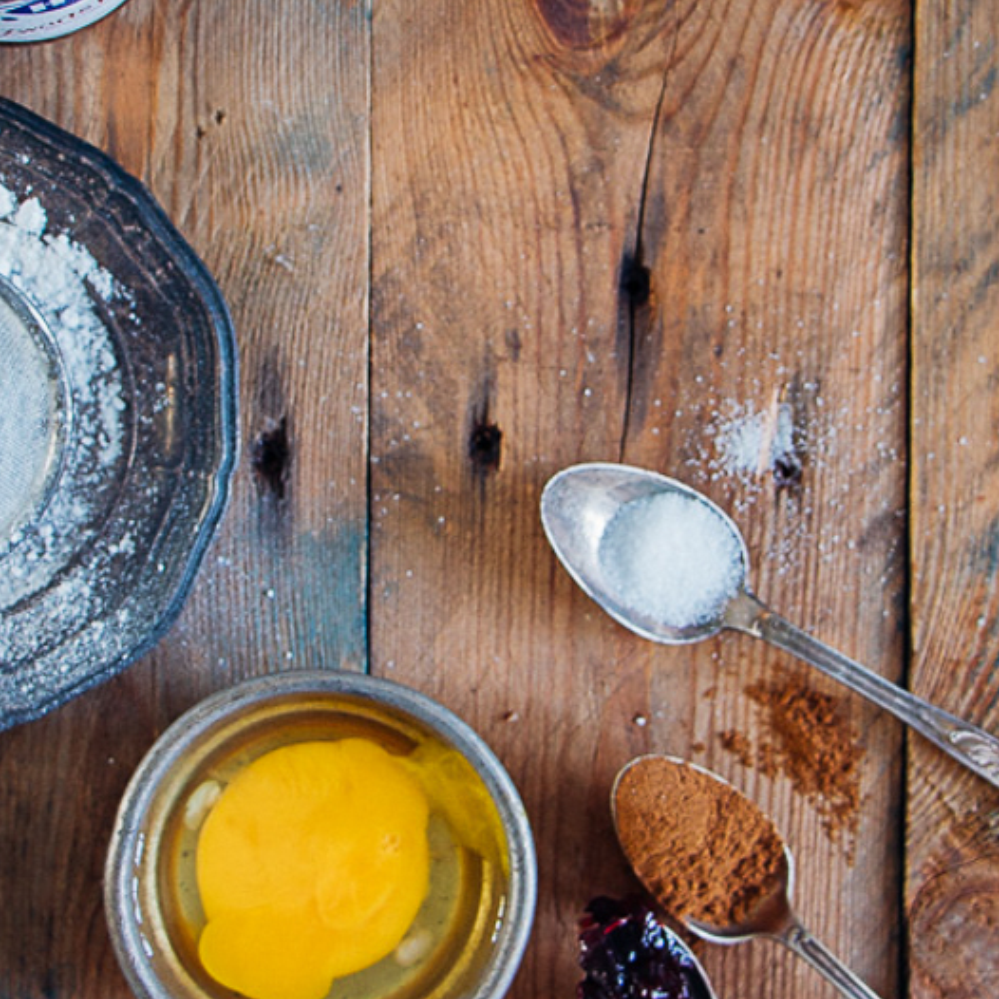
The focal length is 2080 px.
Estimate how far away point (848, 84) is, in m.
0.43
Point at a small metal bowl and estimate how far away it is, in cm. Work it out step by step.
Position in the image: (378, 998)
Edge pixels: (118, 825), (521, 954)
Apparent size = √((521 − 118)² + (954 − 825)²) = 423 px
Actual size ≈ 8.2 cm
Depth = focal length × actual size / apparent size = 2080 × 8.2 / 423 = 40.3 cm
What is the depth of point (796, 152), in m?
0.43
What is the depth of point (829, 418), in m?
0.43
